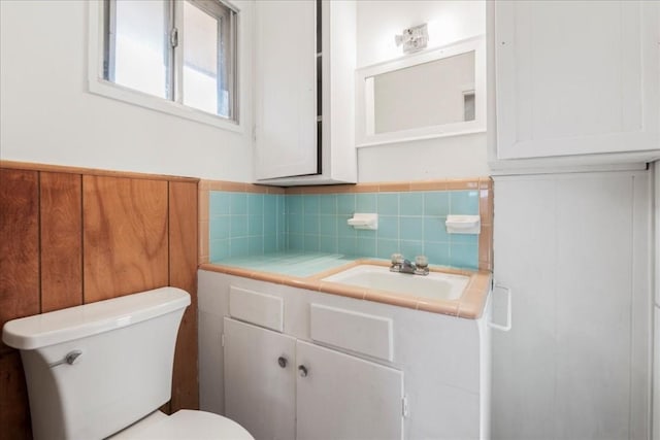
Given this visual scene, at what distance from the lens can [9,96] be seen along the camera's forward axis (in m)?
0.94

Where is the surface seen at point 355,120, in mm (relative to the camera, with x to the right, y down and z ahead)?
(142, -562, 1673)

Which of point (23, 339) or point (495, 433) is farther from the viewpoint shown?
point (495, 433)

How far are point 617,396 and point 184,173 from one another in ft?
6.55

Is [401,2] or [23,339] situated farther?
[401,2]

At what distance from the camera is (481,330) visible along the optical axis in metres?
0.79

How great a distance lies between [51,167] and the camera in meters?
1.02

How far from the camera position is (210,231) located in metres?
1.55

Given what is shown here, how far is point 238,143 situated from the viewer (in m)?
1.70

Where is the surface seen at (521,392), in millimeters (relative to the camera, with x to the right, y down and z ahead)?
(798, 719, 1242)

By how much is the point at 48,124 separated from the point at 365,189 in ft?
4.39

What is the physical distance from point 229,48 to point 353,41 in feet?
2.32

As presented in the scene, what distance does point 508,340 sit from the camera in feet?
4.17

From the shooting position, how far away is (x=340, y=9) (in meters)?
1.53

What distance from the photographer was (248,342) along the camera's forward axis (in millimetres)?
1258

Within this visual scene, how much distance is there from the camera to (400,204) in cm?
155

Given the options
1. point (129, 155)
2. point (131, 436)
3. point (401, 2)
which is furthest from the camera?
point (401, 2)

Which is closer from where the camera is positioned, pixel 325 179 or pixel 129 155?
pixel 129 155

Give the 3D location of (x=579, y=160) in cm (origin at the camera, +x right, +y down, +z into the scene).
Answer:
(79, -19, 94)

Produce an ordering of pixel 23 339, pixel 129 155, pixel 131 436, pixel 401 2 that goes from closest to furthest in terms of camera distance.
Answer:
pixel 23 339
pixel 131 436
pixel 129 155
pixel 401 2

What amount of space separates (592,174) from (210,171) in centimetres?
167

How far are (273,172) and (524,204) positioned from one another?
1.22 meters

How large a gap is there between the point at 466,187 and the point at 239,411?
1.42 meters
